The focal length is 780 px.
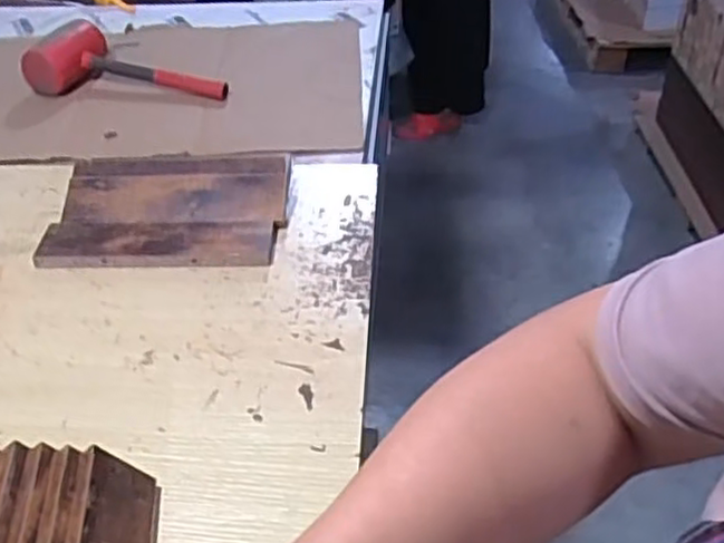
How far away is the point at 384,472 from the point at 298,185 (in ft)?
2.10

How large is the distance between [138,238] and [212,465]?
30.6cm

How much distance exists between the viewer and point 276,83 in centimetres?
118.4

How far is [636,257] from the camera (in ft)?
7.64

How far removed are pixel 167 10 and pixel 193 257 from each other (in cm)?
82.3

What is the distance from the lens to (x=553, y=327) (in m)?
0.34

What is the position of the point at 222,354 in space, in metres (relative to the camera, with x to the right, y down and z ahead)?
(-0.128, 0.074, 0.696)

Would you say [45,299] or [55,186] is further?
[55,186]

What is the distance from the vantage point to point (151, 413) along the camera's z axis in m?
0.64

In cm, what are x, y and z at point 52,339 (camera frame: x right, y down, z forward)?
(-29.3, 6.4, 71.2)

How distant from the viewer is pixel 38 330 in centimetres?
72.0

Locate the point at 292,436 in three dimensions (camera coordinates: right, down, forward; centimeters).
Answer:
(-5.8, 13.1, 62.3)

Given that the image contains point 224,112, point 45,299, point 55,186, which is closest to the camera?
point 45,299

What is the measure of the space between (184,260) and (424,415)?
52.0 cm

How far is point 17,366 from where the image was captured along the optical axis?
68.4 cm

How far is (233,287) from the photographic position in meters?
0.77

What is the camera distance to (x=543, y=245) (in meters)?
2.33

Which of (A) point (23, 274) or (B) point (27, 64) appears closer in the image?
(A) point (23, 274)

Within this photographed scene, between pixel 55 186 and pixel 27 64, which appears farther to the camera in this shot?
pixel 27 64

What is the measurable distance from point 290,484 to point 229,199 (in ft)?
1.19

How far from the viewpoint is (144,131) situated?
108.1cm

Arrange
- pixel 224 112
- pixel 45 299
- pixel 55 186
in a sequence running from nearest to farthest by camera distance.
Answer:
pixel 45 299
pixel 55 186
pixel 224 112

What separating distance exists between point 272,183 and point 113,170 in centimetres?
19.7
